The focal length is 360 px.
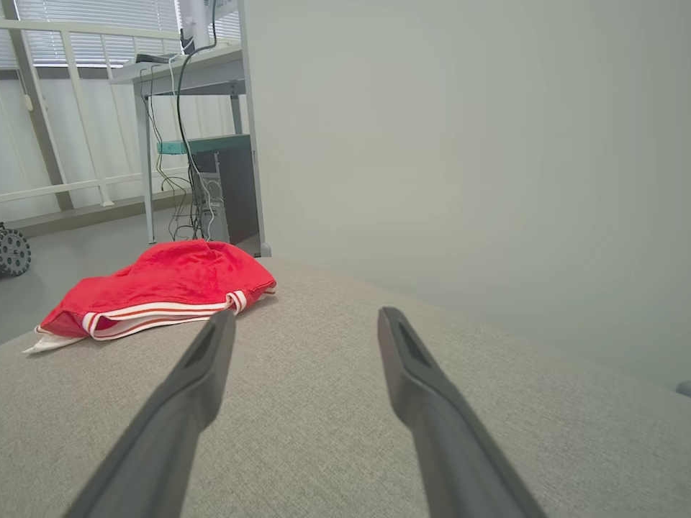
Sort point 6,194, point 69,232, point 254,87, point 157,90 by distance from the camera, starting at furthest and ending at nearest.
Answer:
point 69,232
point 6,194
point 157,90
point 254,87

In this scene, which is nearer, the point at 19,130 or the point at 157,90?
the point at 157,90

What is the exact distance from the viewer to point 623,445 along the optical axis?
9.68 inches

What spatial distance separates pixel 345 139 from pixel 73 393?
26.45 inches

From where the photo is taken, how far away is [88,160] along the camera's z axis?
2.01 meters

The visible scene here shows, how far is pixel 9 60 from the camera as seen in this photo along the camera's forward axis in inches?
65.41

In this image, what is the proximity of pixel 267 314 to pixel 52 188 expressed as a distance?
86.41 inches

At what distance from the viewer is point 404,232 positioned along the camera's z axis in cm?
75.3

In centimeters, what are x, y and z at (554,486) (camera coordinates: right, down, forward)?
(12.3, 13.5, 21.0)

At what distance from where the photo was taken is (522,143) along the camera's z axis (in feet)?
1.92

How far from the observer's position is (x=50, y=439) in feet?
0.78

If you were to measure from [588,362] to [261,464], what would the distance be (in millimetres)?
319

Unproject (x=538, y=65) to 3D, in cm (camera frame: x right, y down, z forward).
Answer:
(26.8, -27.1, 54.7)

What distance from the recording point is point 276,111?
0.88 metres

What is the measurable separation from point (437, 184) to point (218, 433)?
0.58 metres

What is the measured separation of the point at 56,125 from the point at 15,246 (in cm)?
89.5

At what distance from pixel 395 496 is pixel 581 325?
1.717 ft

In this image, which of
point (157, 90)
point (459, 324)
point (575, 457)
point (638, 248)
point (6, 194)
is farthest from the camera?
point (6, 194)

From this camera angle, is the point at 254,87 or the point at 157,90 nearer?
the point at 254,87

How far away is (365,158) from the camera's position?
2.510 ft

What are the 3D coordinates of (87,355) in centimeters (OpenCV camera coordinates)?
(-26.7, 9.9, 33.0)

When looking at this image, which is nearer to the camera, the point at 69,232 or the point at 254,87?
the point at 254,87

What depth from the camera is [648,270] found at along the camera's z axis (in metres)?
0.53
